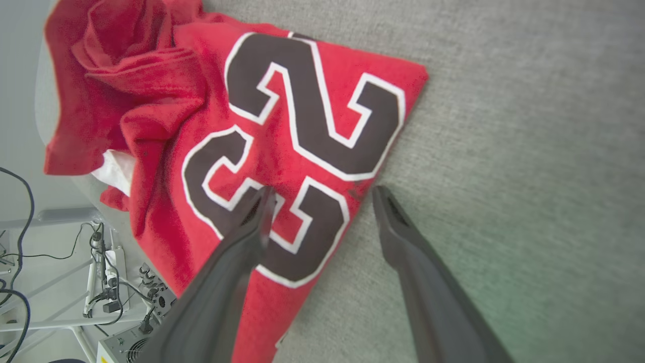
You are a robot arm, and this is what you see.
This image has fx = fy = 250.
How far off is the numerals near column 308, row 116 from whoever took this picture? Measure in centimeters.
10.4
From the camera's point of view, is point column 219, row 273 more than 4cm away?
Yes.
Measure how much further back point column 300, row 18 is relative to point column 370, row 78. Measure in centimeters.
3.1
